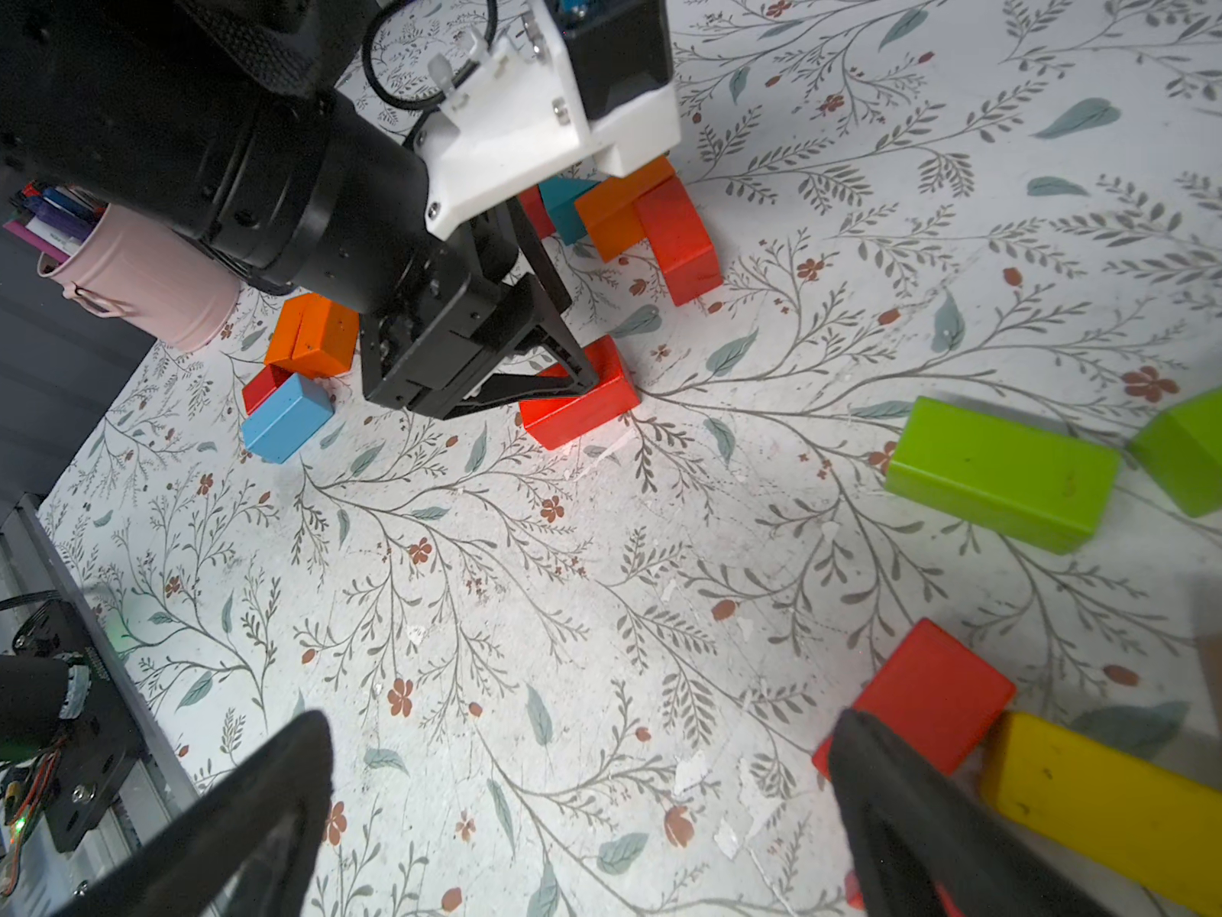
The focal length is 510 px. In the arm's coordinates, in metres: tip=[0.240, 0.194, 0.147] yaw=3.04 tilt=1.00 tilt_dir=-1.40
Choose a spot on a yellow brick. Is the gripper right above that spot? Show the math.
Yellow brick: pixel (1159, 819)
Spot straight below the gripper: (724, 743)
Gap right in the picture ≈ 0.117 m
Gap up in the picture ≈ -0.014 m
Picture right, in the arm's axes = (cos(yaw), sin(yaw)) = (cos(3.04), sin(3.04)) = (-0.995, 0.101)
Picture up, in the arm's axes = (-sin(yaw), cos(yaw)) = (-0.101, -0.995)
Move = gap right × picture right + gap up × picture up = 0.117 × (-0.995, 0.101) + (-0.014) × (-0.101, -0.995) = (-0.115, 0.026) m
Goal = tip + move = (0.240, 0.194) + (-0.115, 0.026) = (0.125, 0.220) m
Length of the move = √((-0.115)² + 0.026²) = 0.118 m
Lined up (within 0.02 m)? 0.118 ≥ 0.02, so no
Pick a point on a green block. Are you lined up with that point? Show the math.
Green block: pixel (1007, 475)
Spot straight below the gripper: (724, 743)
Gap right in the picture ≈ 0.111 m
Gap up in the picture ≈ 0.078 m
Picture right, in the arm's axes = (cos(yaw), sin(yaw)) = (cos(3.04), sin(3.04)) = (-0.995, 0.101)
Picture up, in the arm's axes = (-sin(yaw), cos(yaw)) = (-0.101, -0.995)
Move = gap right × picture right + gap up × picture up = 0.111 × (-0.995, 0.101) + 0.078 × (-0.101, -0.995) = (-0.118, -0.066) m
Goal = tip + move = (0.240, 0.194) + (-0.118, -0.066) = (0.122, 0.128) m
Length of the move = √((-0.118)² + (-0.066)²) = 0.135 m
Lined up (within 0.02 m)? 0.135 ≥ 0.02, so no
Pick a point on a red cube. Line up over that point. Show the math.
Red cube: pixel (935, 695)
Spot straight below the gripper: (724, 743)
Gap right in the picture ≈ 0.073 m
Gap up in the picture ≈ 0.013 m
Picture right, in the arm's axes = (cos(yaw), sin(yaw)) = (cos(3.04), sin(3.04)) = (-0.995, 0.101)
Picture up, in the arm's axes = (-sin(yaw), cos(yaw)) = (-0.101, -0.995)
Move = gap right × picture right + gap up × picture up = 0.073 × (-0.995, 0.101) + 0.013 × (-0.101, -0.995) = (-0.074, -0.006) m
Goal = tip + move = (0.240, 0.194) + (-0.074, -0.006) = (0.166, 0.188) m
Length of the move = √((-0.074)² + (-0.006)²) = 0.074 m
Lined up before moving (within 0.02 m)? 0.074 ≥ 0.02, so no
